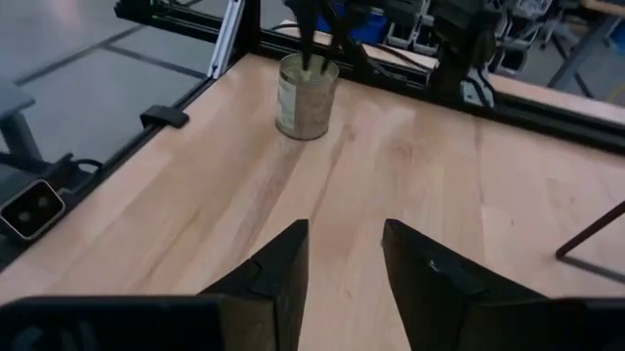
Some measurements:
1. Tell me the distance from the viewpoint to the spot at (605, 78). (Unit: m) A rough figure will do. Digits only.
2.90
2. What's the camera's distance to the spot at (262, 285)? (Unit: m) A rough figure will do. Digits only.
0.06
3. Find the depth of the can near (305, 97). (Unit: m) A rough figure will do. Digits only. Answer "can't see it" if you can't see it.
0.39
